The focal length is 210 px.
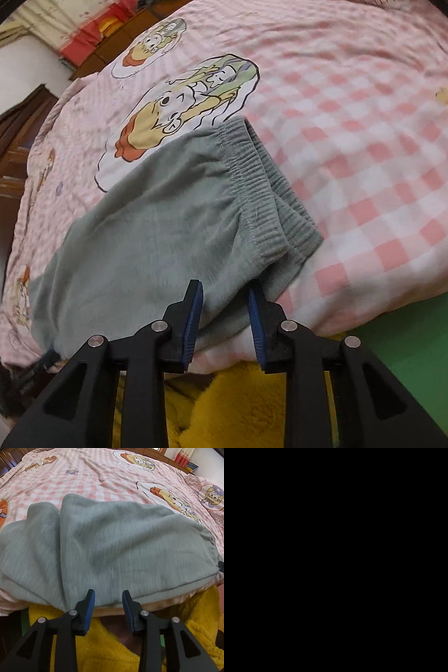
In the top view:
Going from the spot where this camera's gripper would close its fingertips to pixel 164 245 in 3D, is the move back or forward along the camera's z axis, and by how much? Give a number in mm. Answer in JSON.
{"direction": "forward", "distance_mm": 30}

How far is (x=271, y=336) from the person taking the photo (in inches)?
2.93

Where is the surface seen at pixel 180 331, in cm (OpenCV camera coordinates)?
(-1.8, 4.4, 7.8)

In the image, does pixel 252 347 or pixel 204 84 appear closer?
pixel 252 347

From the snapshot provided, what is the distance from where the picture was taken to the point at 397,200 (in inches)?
3.88

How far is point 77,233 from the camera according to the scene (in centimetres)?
19.0

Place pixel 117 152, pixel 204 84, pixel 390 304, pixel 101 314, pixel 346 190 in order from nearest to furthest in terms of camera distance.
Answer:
pixel 390 304
pixel 346 190
pixel 101 314
pixel 204 84
pixel 117 152

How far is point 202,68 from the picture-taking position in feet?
0.994

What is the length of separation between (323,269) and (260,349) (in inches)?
2.30

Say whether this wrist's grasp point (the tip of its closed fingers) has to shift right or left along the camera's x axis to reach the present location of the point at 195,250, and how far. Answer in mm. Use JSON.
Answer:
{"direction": "left", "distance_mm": 21}

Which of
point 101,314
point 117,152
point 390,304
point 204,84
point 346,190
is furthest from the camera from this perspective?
point 117,152

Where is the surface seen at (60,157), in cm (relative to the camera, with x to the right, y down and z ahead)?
(-62.9, -26.3, 60.6)

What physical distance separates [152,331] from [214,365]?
90 millimetres

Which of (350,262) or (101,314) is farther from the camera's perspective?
(101,314)

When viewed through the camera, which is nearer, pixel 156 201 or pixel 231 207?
pixel 231 207

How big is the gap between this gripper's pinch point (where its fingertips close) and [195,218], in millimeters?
55

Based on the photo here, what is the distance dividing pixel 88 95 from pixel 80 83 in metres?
0.279

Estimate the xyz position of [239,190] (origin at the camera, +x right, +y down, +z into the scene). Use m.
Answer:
(0.010, -0.022, 0.136)

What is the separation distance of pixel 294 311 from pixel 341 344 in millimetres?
45

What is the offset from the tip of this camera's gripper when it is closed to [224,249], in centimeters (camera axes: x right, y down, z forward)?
(-0.2, -2.5, 0.4)

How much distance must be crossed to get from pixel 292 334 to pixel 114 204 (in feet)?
0.600

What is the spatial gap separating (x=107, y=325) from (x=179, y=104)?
305mm

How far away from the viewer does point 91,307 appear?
168mm

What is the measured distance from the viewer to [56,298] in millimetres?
184

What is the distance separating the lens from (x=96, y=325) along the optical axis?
0.160 metres

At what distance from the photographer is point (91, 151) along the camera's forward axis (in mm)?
429

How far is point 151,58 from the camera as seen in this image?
527 millimetres
